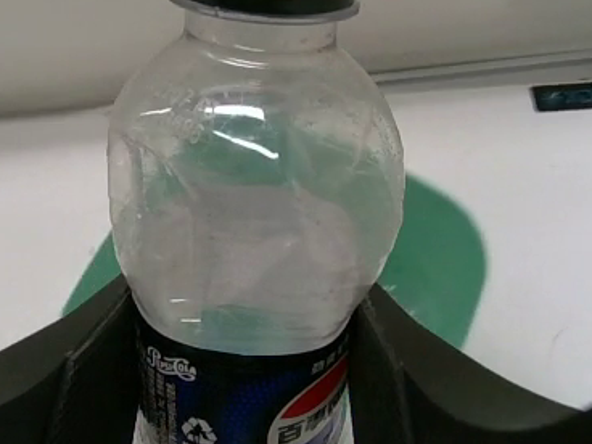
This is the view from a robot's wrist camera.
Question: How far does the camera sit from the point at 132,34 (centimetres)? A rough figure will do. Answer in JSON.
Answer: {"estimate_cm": 63}

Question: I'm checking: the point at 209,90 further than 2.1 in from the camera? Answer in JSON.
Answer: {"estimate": true}

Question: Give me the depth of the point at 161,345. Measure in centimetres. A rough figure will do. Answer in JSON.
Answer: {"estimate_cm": 12}

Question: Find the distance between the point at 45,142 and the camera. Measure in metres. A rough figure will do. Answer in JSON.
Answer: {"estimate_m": 0.70}

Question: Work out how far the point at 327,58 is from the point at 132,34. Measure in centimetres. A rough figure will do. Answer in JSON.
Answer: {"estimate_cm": 57}

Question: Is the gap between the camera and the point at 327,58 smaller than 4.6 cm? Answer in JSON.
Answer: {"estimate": false}

